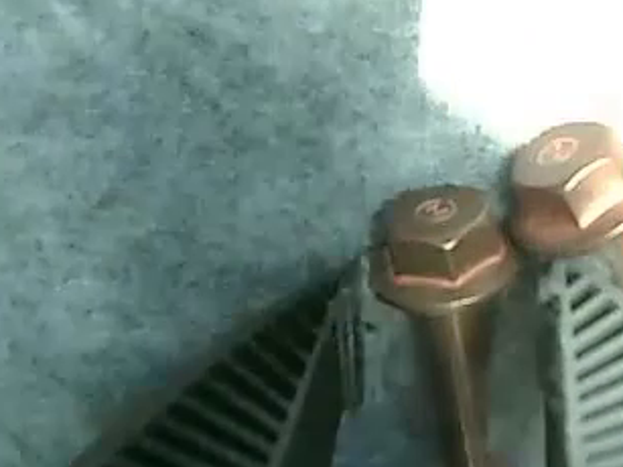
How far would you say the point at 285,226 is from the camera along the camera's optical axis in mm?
129

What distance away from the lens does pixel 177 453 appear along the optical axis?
9.5cm

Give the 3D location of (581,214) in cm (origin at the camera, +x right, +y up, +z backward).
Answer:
(3.3, 0.2, -11.0)

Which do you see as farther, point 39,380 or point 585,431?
point 39,380

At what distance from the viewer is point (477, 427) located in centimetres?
13.1

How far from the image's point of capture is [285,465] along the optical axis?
0.305 ft

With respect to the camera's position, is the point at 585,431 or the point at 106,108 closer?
the point at 585,431

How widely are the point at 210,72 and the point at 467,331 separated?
4.8 cm

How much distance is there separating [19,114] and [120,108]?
1.3cm

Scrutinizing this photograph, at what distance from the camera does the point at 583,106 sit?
0.394ft

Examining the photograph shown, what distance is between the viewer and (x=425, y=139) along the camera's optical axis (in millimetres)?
123

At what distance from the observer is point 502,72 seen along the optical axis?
0.12 meters

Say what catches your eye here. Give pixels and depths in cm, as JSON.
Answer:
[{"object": "bolt", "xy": [459, 425], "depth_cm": 13.0}]

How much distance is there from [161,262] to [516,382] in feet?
0.18

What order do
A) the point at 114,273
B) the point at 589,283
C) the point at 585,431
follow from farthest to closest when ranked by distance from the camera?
the point at 114,273 → the point at 589,283 → the point at 585,431

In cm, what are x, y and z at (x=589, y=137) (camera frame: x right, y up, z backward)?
(3.6, 1.2, -11.4)

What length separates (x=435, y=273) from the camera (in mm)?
115
